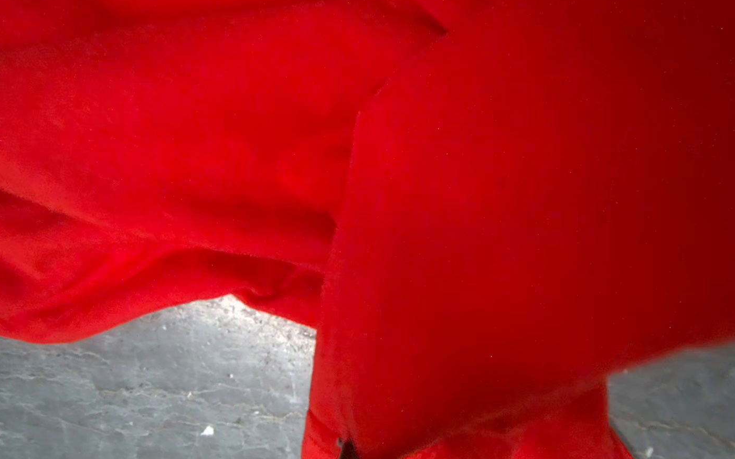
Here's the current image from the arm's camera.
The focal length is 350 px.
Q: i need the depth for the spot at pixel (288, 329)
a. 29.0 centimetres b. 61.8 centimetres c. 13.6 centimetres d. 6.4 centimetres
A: c
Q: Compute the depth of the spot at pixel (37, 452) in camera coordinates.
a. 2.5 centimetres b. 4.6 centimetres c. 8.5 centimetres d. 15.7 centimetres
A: d
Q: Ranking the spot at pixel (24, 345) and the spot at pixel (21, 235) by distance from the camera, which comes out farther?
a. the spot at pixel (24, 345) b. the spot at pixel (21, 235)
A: a
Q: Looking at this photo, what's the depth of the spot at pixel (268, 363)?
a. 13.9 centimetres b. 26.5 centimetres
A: a
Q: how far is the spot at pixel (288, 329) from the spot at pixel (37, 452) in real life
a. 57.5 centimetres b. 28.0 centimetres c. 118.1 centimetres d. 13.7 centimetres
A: d
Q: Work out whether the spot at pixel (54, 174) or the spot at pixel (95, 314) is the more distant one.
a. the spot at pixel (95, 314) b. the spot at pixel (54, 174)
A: a
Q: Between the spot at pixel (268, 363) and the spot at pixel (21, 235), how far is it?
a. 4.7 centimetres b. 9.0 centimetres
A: b
